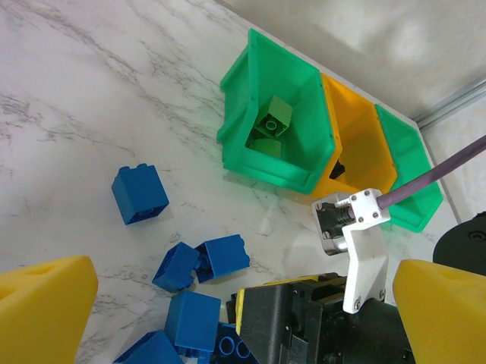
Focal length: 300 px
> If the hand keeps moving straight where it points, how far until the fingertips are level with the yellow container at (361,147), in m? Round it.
About 0.36 m, forward only.
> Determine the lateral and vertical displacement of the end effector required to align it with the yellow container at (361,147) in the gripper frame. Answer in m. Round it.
Aligning the claw with the yellow container at (361,147) in the gripper's own frame takes 0.18 m right and 0.11 m down.
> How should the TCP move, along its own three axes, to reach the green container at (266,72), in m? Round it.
0.03 m right, 0.00 m up and 0.36 m forward to reach the green container at (266,72).
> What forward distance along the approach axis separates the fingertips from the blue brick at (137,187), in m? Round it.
Approximately 0.14 m.
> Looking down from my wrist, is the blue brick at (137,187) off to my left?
Yes
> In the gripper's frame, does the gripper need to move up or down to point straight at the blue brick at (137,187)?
In the gripper's own frame, the vertical direction toward the blue brick at (137,187) is down.
